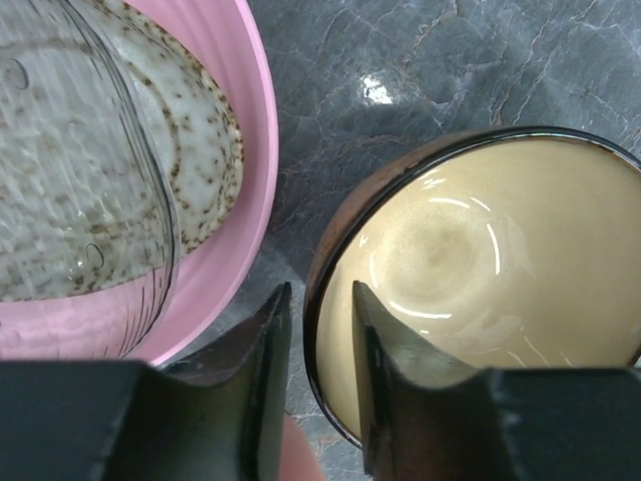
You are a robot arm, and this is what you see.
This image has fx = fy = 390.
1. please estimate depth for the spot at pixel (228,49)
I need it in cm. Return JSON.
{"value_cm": 12.5}
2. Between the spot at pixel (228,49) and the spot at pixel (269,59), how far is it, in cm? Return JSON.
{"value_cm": 2.5}
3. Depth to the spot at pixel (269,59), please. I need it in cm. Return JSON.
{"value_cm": 14.7}
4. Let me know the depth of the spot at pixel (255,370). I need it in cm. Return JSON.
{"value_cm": 7.7}
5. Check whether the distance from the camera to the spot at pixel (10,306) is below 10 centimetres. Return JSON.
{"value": false}
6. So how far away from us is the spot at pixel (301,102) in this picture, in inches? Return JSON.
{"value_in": 6.1}
